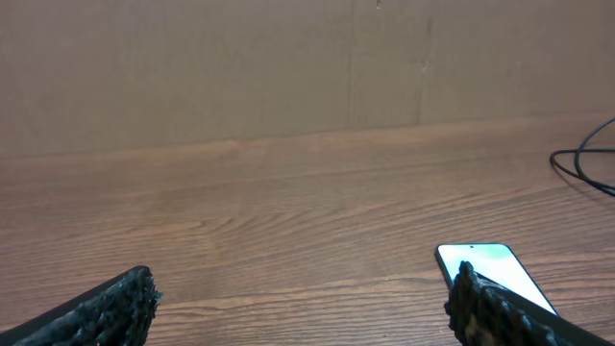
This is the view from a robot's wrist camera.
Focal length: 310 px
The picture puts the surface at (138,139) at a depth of 23.4 inches.
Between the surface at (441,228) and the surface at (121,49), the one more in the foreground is the surface at (441,228).
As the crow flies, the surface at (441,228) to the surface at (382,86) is 13.0 inches.
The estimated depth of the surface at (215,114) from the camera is 23.2 inches.
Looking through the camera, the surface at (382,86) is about 23.7 inches away.
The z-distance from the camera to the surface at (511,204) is 15.7 inches.
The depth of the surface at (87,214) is 16.5 inches.
